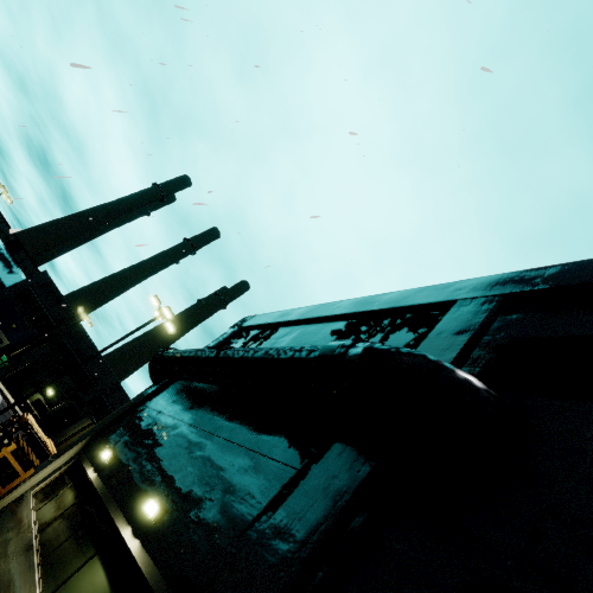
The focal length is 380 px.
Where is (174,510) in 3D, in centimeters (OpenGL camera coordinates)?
(-219, -384, -674)

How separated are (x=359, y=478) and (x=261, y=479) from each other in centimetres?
205

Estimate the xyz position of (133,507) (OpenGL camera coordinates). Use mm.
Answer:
(-3291, -4246, -7515)

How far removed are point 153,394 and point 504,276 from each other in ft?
38.4

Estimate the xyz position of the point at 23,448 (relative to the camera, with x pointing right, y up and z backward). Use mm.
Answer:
(-10233, -5716, -13666)

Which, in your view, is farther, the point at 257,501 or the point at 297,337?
the point at 297,337

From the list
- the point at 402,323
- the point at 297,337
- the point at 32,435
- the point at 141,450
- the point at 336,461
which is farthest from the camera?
the point at 32,435

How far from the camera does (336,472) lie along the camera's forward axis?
17.7 ft

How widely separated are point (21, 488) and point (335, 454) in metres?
11.2

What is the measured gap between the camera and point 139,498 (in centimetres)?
770

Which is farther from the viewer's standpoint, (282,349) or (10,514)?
(10,514)

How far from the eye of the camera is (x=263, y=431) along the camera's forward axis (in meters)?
7.82

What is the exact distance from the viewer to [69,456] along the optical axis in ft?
39.8

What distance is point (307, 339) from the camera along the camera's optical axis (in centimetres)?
1157

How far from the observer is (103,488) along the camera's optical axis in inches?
352

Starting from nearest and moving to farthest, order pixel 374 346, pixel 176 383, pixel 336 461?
1. pixel 336 461
2. pixel 374 346
3. pixel 176 383

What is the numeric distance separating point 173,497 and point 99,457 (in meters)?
5.28

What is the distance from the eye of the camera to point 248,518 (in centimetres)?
568

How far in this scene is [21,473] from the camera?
11.7m

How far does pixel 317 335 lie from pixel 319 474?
20.4 ft

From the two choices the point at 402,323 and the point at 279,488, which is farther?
the point at 402,323

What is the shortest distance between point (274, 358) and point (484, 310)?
421cm

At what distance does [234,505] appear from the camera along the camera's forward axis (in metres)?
6.10
